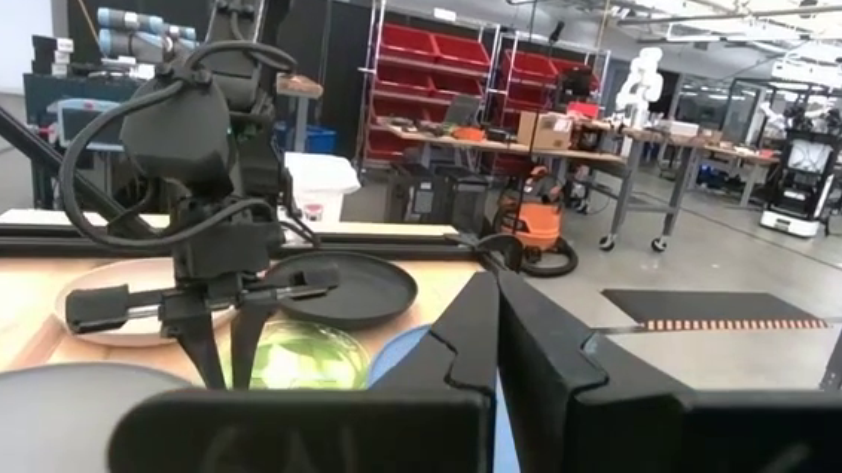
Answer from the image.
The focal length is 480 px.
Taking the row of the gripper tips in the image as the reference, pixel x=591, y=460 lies below it.
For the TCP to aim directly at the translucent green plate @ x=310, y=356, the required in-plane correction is 15.1 centimeters left and 26.2 centimeters down.
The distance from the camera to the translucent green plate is 49.8 centimeters.
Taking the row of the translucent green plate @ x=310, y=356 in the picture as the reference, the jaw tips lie above it.
